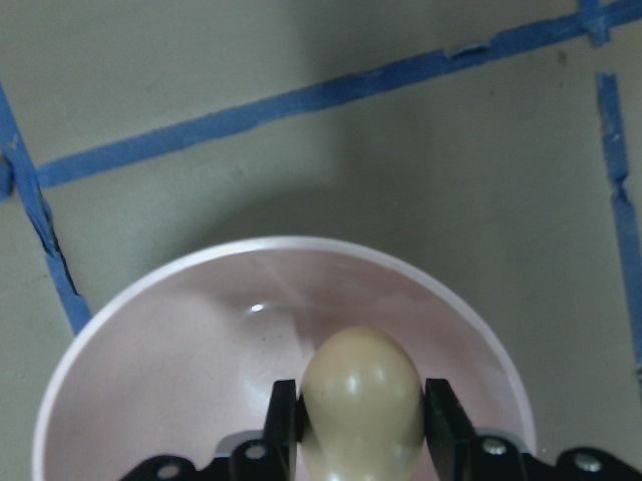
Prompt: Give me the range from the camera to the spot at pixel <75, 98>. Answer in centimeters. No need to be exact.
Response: Roughly 18 cm.

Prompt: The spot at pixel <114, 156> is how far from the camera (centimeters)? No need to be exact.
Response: Roughly 19 cm.

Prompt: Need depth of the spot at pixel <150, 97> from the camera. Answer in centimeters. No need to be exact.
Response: Roughly 18 cm.

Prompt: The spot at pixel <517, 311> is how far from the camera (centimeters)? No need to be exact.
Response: Roughly 21 cm.

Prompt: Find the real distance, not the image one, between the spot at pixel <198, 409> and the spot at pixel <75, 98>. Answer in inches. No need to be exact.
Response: Roughly 5 in.

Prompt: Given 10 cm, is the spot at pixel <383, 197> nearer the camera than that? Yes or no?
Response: No.

